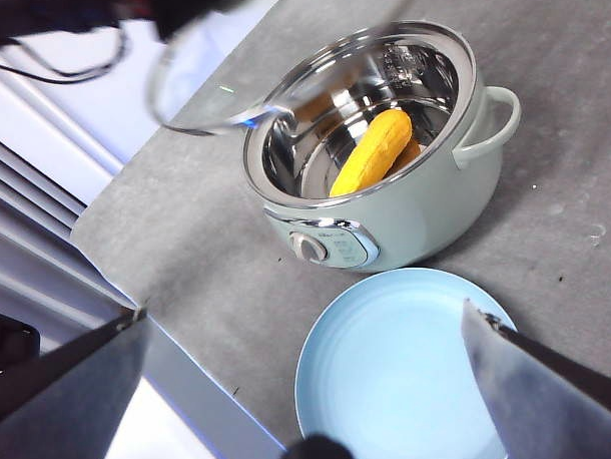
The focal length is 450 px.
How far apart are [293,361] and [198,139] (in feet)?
1.637

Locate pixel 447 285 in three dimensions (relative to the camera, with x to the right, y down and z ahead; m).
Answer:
(0.131, 0.051, 0.416)

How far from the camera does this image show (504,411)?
0.092 m

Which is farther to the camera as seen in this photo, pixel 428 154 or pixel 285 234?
pixel 285 234

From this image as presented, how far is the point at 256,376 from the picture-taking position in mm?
88

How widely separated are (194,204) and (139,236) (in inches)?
4.21

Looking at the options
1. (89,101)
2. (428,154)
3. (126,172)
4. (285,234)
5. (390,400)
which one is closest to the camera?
(390,400)

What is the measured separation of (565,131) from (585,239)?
13.2cm

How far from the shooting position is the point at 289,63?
819mm

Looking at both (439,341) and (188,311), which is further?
(188,311)

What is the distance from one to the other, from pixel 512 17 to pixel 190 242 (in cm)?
54.2

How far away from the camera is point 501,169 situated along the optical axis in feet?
1.575

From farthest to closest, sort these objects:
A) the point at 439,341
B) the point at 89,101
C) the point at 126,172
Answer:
1. the point at 89,101
2. the point at 126,172
3. the point at 439,341

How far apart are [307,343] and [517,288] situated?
20.1cm

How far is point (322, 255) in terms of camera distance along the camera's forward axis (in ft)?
1.390

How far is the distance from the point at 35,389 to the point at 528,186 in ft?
1.540

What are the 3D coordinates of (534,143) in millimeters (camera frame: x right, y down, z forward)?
(243, -91, 479)

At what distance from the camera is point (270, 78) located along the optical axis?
822 mm

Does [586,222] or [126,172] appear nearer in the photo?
[586,222]

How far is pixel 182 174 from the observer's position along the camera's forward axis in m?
0.779

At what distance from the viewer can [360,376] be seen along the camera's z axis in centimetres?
8.9

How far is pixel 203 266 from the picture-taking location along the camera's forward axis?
621 millimetres

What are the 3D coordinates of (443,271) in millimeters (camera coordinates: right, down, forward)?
(136, 41, 446)
